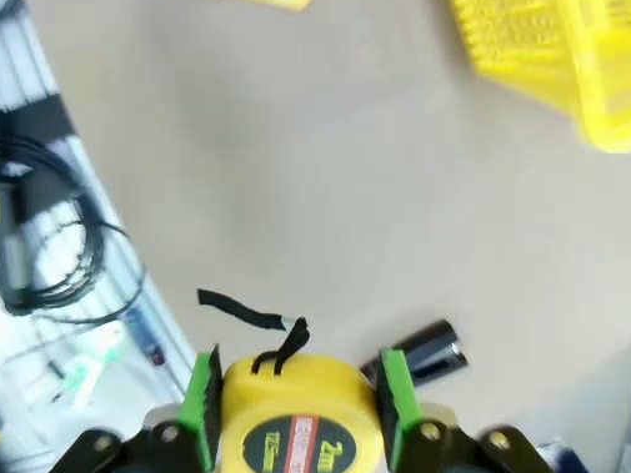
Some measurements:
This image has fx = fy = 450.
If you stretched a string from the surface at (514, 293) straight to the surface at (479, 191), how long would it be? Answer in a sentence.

That's roughly 14.2 cm.

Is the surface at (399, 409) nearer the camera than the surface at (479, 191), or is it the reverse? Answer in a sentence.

I'd say the surface at (399, 409).

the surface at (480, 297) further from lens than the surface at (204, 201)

yes

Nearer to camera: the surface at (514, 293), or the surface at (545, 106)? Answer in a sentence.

The surface at (545, 106) is closer to the camera.

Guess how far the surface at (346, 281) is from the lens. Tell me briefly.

44.4 cm or so.

